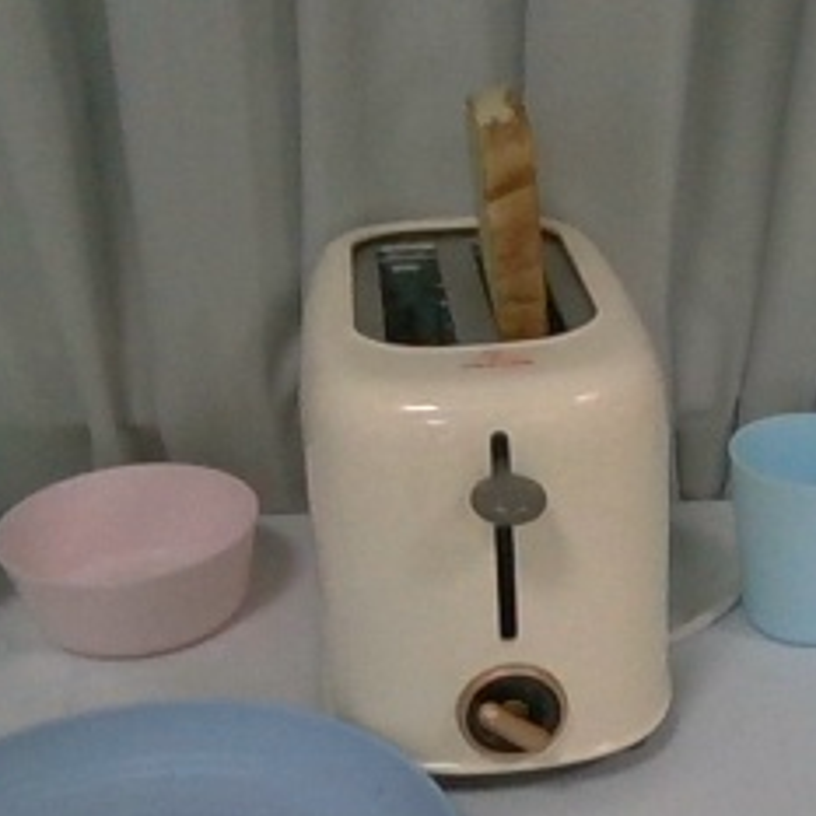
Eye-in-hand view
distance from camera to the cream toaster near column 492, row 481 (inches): 18
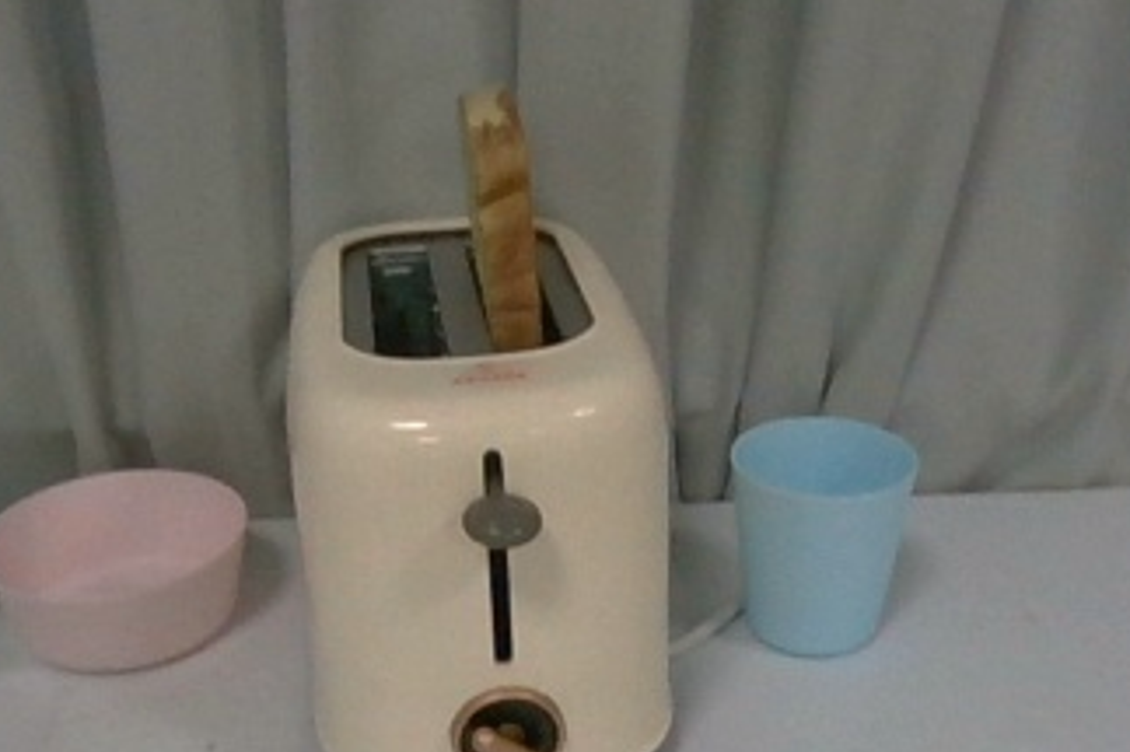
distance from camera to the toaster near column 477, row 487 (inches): 18
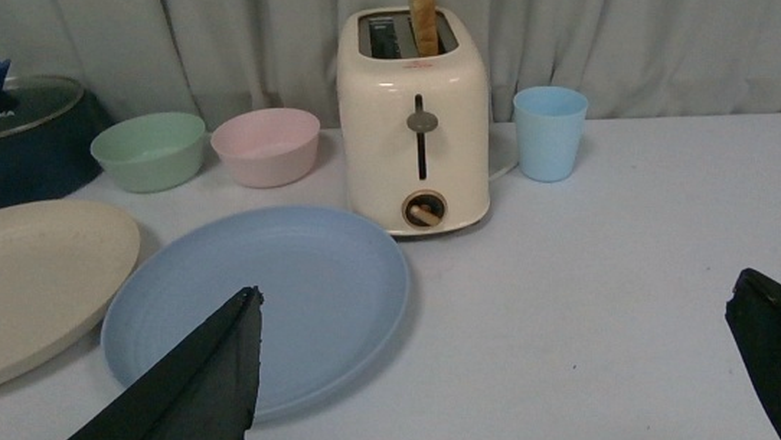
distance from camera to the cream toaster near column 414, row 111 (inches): 18
